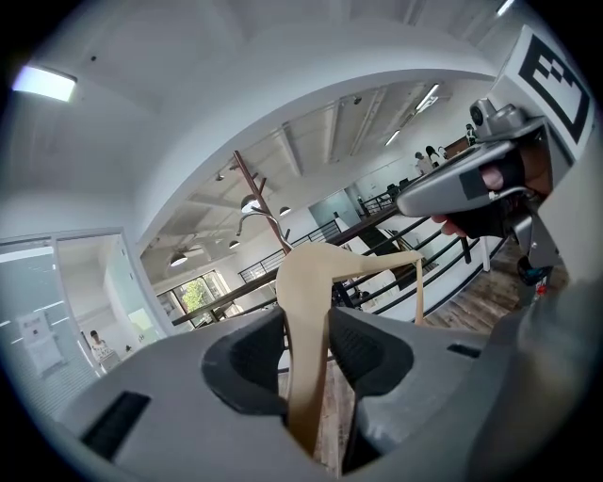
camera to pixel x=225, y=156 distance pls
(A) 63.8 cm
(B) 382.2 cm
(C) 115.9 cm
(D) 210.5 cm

C

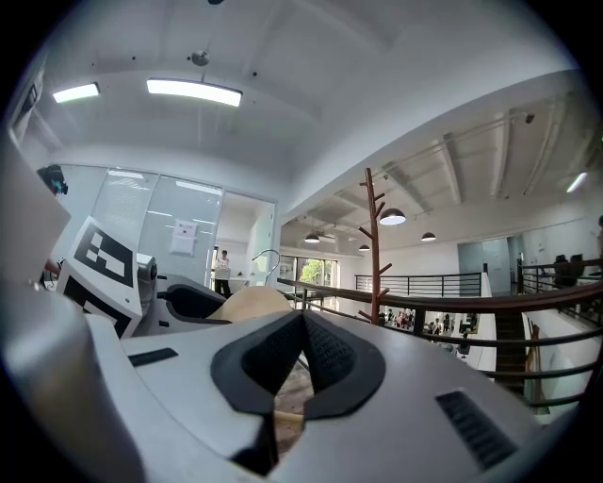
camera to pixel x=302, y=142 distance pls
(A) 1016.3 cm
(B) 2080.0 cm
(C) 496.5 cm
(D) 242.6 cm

D

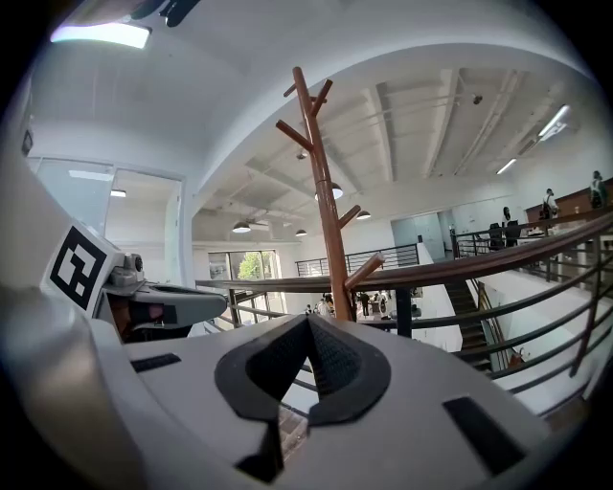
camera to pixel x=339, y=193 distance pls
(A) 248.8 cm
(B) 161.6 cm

A

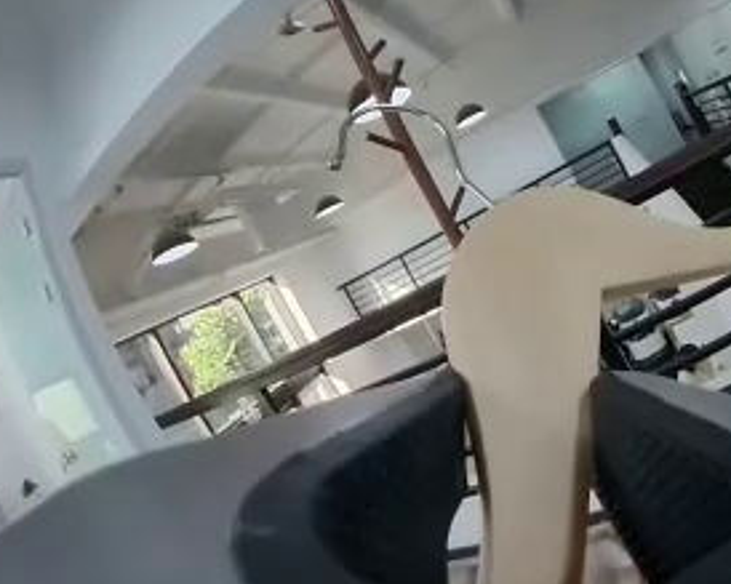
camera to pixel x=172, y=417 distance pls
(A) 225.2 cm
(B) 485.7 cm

A

